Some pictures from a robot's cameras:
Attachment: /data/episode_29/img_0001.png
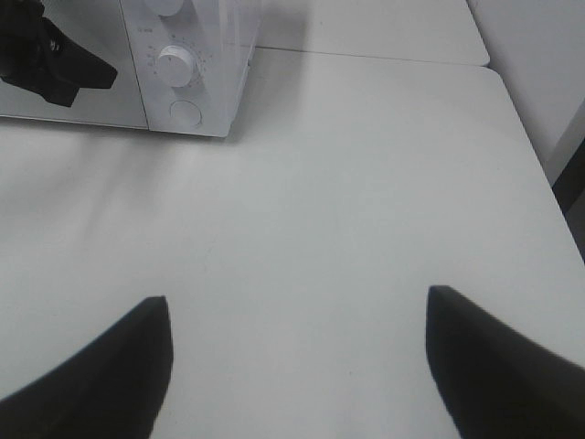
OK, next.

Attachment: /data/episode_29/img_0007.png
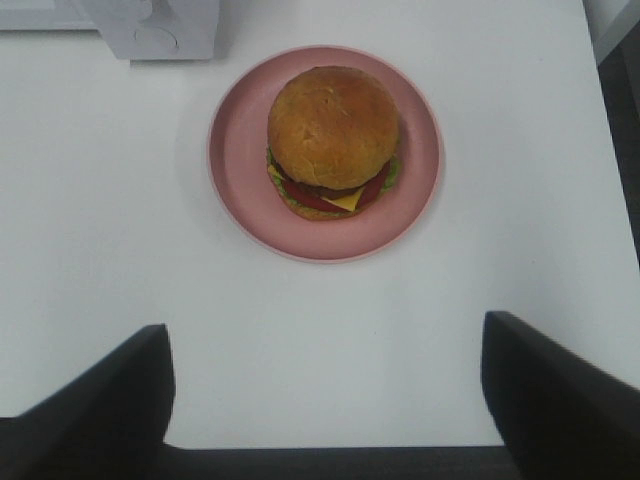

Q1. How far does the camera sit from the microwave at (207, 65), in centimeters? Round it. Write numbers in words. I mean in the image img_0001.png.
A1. forty-six centimetres

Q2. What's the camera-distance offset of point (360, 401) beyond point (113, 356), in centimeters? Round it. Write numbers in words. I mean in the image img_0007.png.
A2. thirty centimetres

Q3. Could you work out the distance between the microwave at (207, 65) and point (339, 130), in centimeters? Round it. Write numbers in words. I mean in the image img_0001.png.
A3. nineteen centimetres

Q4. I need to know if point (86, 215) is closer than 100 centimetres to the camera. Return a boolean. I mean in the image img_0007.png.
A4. true

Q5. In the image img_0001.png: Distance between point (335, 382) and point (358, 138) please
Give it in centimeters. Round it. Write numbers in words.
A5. thirty-one centimetres

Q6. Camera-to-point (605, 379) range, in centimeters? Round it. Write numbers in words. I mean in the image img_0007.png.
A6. nine centimetres

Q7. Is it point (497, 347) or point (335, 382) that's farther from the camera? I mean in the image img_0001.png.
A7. point (335, 382)

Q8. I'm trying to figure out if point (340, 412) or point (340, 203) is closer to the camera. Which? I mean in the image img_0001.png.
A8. point (340, 412)

